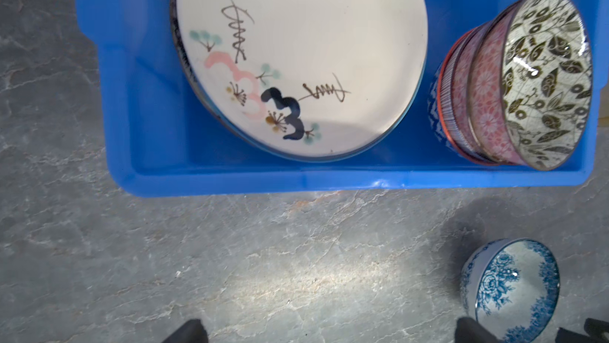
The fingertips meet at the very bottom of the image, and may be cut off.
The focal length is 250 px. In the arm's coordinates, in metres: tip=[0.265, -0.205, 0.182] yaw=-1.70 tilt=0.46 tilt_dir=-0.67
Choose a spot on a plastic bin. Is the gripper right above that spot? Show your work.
Plastic bin: at (173, 151)
Spot straight below the gripper: (280, 232)
Gap right in the picture ≈ -0.085 m
Gap up in the picture ≈ 0.074 m
Picture right, in the arm's axes = (cos(yaw), sin(yaw)) = (cos(-1.70), sin(-1.70)) = (-0.129, -0.992)
Picture up, in the arm's axes = (-sin(yaw), cos(yaw)) = (0.992, -0.129)
Move = gap right × picture right + gap up × picture up = -0.085 × (-0.129, -0.992) + 0.074 × (0.992, -0.129) = (0.084, 0.075) m
Goal = tip + move = (0.265, -0.205) + (0.084, 0.075) = (0.349, -0.130) m
Distance to move = √(0.084² + 0.075²) = 0.113 m
Lined up (within 0.02 m)? 0.113 ≥ 0.02, so no
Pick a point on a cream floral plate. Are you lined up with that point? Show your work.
Cream floral plate: at (304, 49)
Spot straight below the gripper: (280, 232)
Gap right in the picture ≈ 0.019 m
Gap up in the picture ≈ 0.156 m
Picture right, in the arm's axes = (cos(yaw), sin(yaw)) = (cos(-1.70), sin(-1.70)) = (-0.129, -0.992)
Picture up, in the arm's axes = (-sin(yaw), cos(yaw)) = (0.992, -0.129)
Move = gap right × picture right + gap up × picture up = 0.019 × (-0.129, -0.992) + 0.156 × (0.992, -0.129) = (0.152, -0.039) m
Goal = tip + move = (0.265, -0.205) + (0.152, -0.039) = (0.417, -0.244) m
Distance to move = √(0.152² + (-0.039)²) = 0.157 m
Lined up (within 0.02 m)? 0.157 ≥ 0.02, so no
